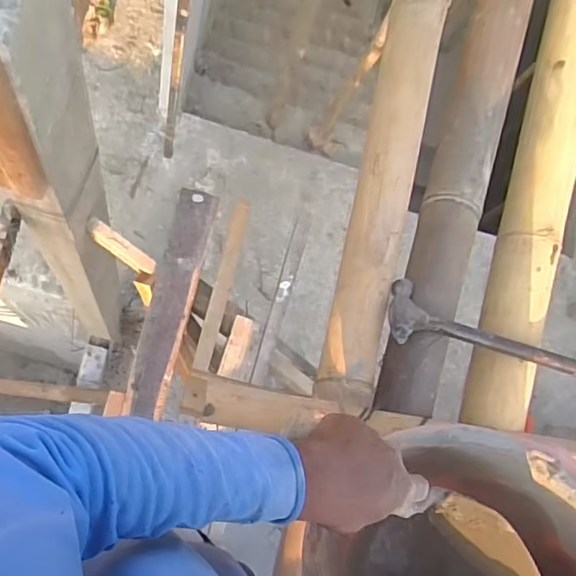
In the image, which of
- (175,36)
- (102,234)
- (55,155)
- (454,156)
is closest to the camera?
(454,156)

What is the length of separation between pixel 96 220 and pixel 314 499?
3.537 feet

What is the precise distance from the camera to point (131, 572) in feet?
0.796

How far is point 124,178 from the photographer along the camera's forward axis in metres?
2.479

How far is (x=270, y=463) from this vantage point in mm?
334

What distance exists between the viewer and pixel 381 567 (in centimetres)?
59.8

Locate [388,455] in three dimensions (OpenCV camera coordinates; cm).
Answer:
(7.5, 12.6, 39.7)

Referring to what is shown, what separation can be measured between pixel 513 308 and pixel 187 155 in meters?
2.008

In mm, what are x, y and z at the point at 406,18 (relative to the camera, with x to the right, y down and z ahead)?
(146, -337, 820)

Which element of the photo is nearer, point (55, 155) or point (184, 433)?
point (184, 433)

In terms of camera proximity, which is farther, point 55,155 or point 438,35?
point 55,155

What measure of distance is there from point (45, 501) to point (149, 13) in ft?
9.062

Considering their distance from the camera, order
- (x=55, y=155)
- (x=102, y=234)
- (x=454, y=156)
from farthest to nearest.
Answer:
1. (x=102, y=234)
2. (x=55, y=155)
3. (x=454, y=156)

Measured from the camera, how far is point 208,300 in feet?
4.255

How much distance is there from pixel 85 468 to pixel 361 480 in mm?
196

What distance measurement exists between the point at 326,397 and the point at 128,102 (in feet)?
7.423

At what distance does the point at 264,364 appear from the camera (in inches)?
50.01

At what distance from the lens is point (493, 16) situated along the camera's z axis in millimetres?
828

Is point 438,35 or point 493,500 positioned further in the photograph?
point 438,35

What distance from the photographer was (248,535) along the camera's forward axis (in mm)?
855

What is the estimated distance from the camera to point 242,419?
620mm

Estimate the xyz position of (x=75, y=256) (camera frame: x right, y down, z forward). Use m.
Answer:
(-0.513, -0.073, 1.281)

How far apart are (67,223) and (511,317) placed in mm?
830
